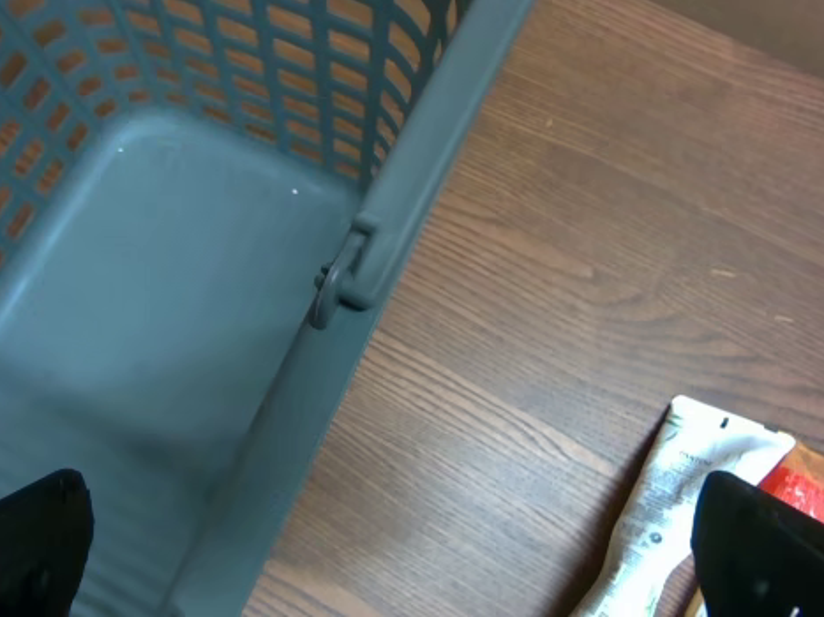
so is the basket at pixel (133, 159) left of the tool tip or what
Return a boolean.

True

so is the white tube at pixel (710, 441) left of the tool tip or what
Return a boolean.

False

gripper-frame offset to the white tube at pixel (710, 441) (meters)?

The fingertips will meet the white tube at pixel (710, 441) after a gripper-frame move of 0.208 metres right, 0.169 metres down and 0.218 metres forward.

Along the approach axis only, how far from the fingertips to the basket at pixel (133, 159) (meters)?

Along the tool axis, the basket at pixel (133, 159) sits beyond the tool tip by 0.355 metres.

